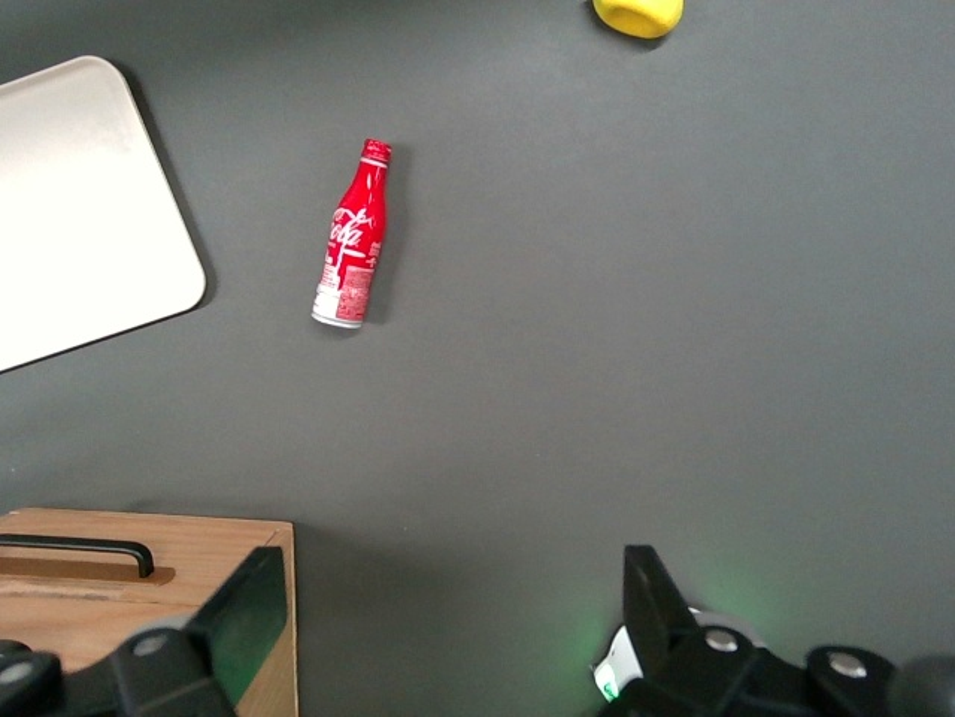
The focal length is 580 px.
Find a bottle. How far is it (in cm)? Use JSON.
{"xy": [351, 233], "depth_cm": 58.1}
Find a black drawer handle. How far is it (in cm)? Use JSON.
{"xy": [75, 542], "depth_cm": 55.9}
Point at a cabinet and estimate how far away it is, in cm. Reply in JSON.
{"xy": [141, 575], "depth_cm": 55.2}
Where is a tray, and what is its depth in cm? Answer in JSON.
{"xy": [166, 284], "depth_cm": 62.9}
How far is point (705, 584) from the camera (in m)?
0.696
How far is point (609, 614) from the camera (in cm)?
70.4
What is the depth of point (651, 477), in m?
0.671
